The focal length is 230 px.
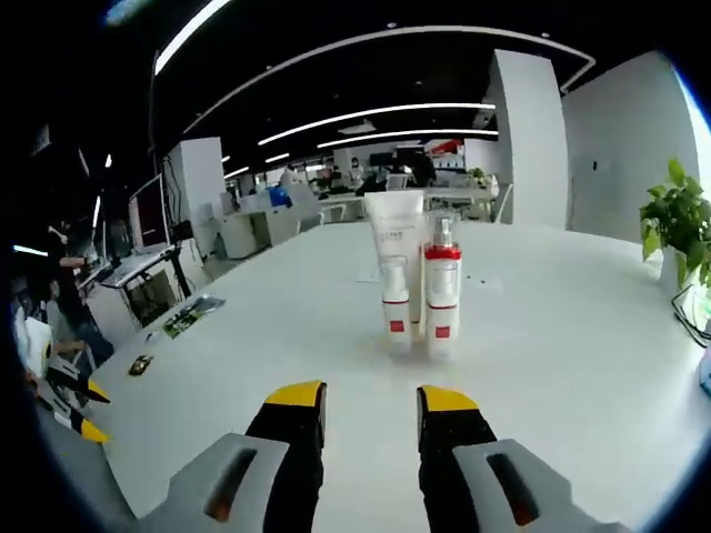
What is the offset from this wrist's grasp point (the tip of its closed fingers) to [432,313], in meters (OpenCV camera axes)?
(0.049, -0.021, 0.094)

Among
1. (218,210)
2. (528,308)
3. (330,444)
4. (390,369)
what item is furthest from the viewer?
(218,210)

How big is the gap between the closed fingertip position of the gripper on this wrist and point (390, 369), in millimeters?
140

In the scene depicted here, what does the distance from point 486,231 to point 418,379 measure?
0.698m

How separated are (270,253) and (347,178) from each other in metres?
4.761

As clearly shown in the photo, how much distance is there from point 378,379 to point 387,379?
0.010 m

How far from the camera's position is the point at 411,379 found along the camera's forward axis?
240 mm

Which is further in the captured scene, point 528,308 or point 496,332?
point 528,308

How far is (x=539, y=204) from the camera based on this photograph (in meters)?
2.014

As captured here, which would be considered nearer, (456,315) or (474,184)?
(456,315)

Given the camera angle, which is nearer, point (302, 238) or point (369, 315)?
point (369, 315)

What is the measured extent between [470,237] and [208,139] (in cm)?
500.7

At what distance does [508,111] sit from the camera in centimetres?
170.8

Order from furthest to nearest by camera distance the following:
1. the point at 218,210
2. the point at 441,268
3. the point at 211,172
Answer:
the point at 211,172
the point at 218,210
the point at 441,268

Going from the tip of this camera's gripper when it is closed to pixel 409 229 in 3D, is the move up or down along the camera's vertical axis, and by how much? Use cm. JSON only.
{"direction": "up", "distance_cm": 10.6}

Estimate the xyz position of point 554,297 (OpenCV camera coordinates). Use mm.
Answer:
(342, 35, 336)

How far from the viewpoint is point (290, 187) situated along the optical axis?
6.896 feet

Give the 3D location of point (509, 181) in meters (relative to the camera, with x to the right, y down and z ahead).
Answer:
(1.556, -1.087, 2.137)

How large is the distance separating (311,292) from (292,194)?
6.339 feet

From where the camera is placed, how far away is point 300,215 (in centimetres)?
206.8

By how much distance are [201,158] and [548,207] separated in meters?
5.534

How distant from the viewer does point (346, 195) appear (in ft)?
8.931

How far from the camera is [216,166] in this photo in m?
3.515

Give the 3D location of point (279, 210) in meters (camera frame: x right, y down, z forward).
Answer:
(-1.091, -0.816, 2.583)

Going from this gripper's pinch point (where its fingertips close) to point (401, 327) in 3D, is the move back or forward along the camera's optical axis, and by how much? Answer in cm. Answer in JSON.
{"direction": "forward", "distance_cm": 11.7}

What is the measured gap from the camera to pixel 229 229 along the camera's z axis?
10.187ft

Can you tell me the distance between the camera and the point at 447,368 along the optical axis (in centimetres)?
24.7
